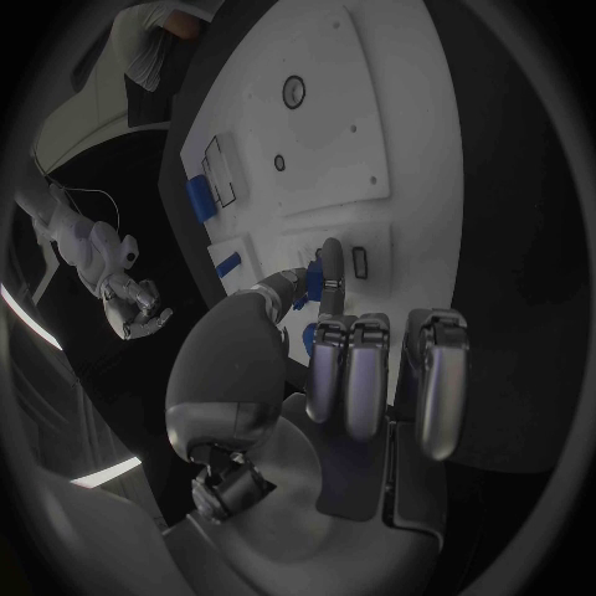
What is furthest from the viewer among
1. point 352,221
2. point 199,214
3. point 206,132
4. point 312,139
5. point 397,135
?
point 199,214

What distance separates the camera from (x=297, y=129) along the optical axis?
0.107 metres

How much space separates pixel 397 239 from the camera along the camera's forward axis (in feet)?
0.368

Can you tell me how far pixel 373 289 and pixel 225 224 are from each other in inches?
9.35

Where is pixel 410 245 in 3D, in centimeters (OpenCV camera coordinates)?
(8.1, -3.2, 10.8)

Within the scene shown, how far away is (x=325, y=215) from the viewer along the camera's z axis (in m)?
0.142

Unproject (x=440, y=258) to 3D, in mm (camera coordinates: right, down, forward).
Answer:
(100, -24, 97)

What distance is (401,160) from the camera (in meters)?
0.084

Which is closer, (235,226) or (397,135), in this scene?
(397,135)

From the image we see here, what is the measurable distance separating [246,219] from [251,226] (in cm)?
1.2

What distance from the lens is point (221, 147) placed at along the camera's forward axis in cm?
14.9

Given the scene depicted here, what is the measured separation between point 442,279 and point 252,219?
0.695ft

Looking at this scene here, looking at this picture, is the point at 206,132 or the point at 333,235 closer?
the point at 333,235

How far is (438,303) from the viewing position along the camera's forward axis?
0.364 ft

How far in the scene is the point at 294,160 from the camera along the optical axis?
0.123 metres

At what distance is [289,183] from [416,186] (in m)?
0.102

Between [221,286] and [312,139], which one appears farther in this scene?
[221,286]

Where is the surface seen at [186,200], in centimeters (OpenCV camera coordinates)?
(-26.6, -18.6, 31.8)

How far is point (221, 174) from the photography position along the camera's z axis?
17.4 centimetres

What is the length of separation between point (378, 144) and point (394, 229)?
50 mm

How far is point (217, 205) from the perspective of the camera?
24.1 centimetres

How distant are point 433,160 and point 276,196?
13.5cm

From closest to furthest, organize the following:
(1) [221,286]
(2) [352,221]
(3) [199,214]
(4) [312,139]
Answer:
(4) [312,139] < (2) [352,221] < (3) [199,214] < (1) [221,286]
